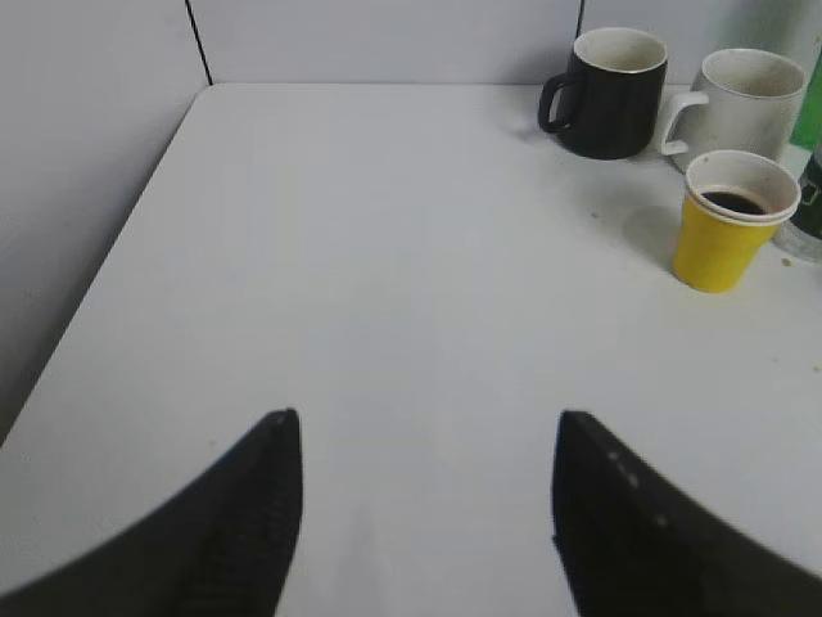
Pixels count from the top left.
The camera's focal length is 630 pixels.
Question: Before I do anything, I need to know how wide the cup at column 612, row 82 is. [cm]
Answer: 9.7 cm.

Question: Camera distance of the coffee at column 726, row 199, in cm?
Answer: 45.7 cm.

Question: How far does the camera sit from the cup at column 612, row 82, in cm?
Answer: 53.6 cm.

